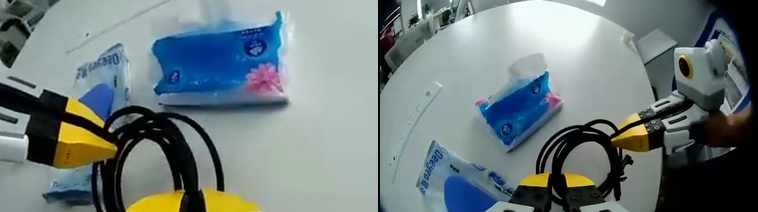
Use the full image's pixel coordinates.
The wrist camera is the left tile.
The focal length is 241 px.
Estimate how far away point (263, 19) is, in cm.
29.3
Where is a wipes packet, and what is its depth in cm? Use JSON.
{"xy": [101, 92], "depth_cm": 32.2}
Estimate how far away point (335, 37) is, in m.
0.227
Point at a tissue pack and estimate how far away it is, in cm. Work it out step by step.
Location: (221, 61)
Edges: (217, 25), (221, 105)
Span in pixels = sqrt((221 - 217)**2 + (105 - 25)**2) = 80 px
Real span ~ 7.7 cm
Distance from the camera = focal length * real span / span in pixels = 241 * 7.7 / 80 = 23.2 cm
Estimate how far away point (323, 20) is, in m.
0.248
